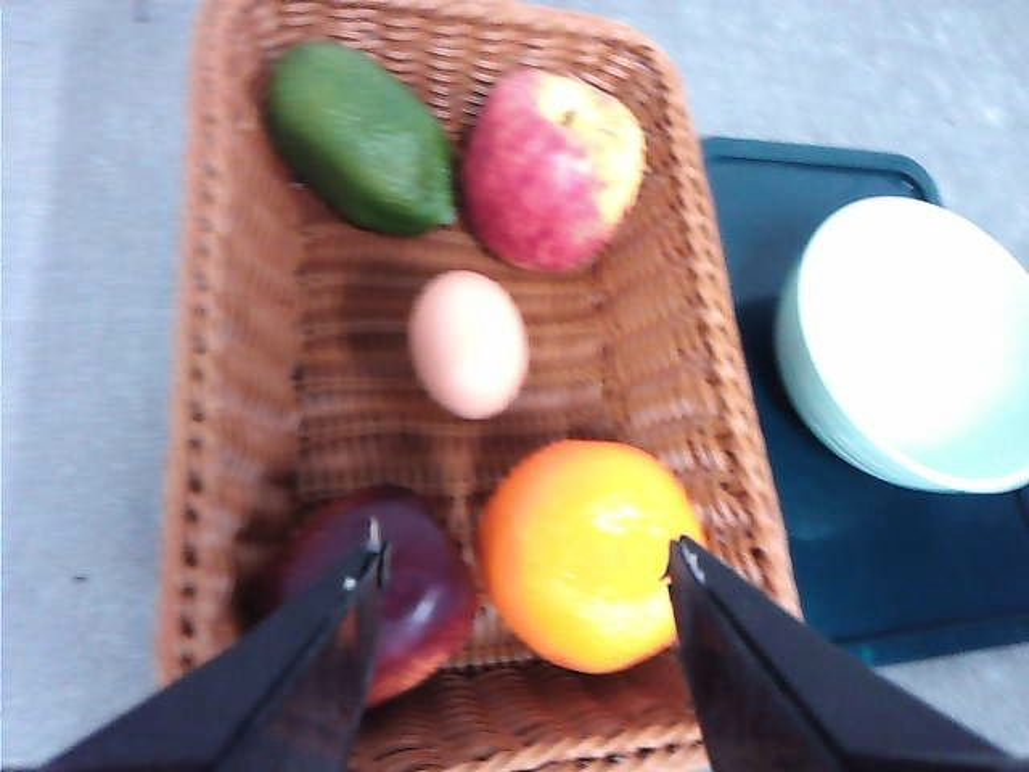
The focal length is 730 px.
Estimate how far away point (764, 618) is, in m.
0.10
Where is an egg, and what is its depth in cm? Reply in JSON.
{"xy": [467, 328], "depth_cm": 27.2}
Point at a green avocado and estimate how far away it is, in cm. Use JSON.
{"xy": [351, 129], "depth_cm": 27.2}
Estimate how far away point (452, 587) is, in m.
0.22
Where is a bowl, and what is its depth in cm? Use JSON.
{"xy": [902, 322], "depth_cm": 37.2}
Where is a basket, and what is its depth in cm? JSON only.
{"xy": [301, 409], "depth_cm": 28.2}
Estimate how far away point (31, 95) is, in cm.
30.8
